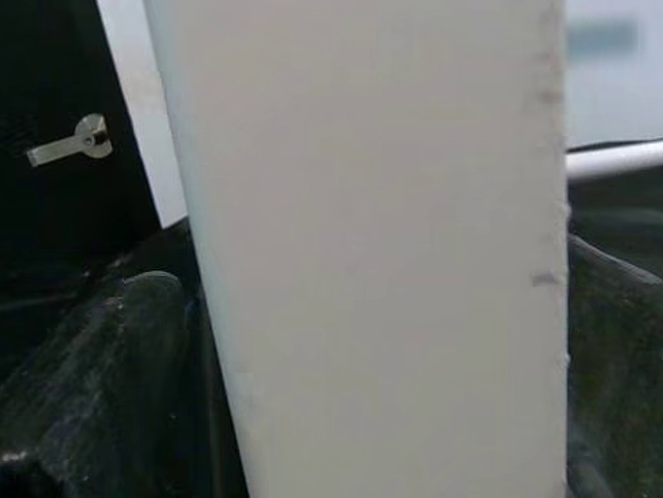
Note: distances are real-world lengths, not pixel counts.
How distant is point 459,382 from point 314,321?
0.019 metres

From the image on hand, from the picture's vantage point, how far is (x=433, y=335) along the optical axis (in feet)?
0.208

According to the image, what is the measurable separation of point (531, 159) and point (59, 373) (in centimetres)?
5.8

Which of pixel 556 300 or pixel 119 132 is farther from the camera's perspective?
pixel 119 132

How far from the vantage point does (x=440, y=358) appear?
0.064 m

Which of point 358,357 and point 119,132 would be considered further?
point 119,132

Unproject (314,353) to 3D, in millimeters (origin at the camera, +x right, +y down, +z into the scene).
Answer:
(-2, 12, 63)

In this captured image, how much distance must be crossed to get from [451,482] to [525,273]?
2.8 centimetres

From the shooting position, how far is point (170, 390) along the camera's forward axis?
0.294ft

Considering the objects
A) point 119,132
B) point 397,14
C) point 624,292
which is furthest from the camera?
point 119,132

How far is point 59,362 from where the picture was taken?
2.56 inches

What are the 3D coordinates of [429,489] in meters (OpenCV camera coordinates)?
(0.012, 0.030, 0.070)

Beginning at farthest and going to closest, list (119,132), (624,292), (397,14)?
(119,132) → (624,292) → (397,14)

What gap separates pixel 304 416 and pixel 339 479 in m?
0.010

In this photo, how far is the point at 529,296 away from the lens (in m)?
0.062

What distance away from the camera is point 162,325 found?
84 millimetres

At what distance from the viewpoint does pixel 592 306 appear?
79 millimetres

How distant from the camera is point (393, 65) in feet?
0.177

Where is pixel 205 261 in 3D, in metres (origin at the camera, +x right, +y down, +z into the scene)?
(-0.014, 0.001, 0.060)

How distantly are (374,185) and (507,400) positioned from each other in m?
0.030

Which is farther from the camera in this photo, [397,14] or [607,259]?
[607,259]

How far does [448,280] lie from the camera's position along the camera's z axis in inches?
2.42
